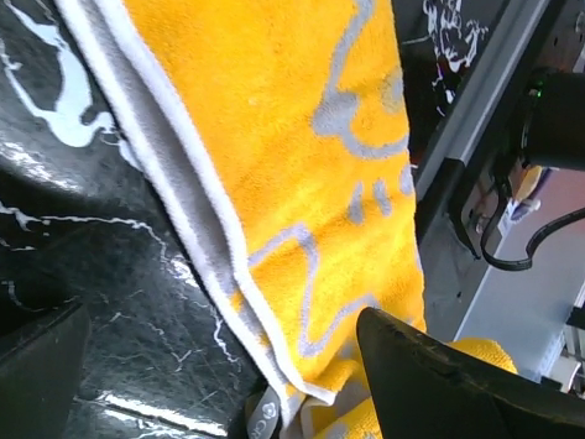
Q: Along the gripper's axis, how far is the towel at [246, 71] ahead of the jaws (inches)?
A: Around 2.6 inches to go.
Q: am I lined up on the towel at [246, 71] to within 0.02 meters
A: No
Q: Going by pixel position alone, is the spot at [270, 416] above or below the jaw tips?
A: In the shot, the spot at [270, 416] is below the jaw tips.
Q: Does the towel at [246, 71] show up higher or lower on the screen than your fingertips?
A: In the photo, the towel at [246, 71] appears higher than the fingertips.
